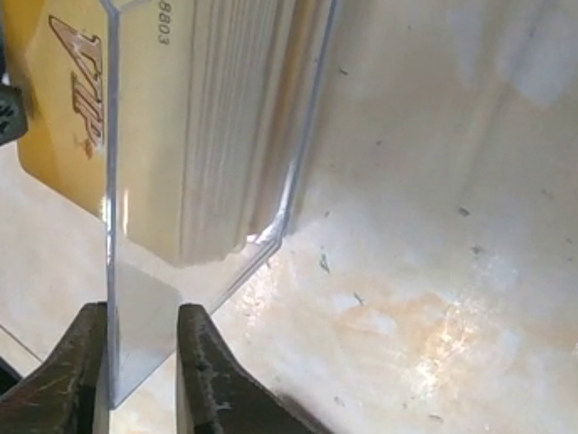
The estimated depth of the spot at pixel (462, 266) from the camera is 6.2 inches.
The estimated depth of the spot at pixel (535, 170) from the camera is 5.4 inches.
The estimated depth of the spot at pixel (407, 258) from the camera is 6.4 inches.
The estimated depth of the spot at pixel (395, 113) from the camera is 5.8 inches.
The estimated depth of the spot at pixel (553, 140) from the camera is 5.2 inches.
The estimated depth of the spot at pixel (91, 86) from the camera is 5.9 inches.
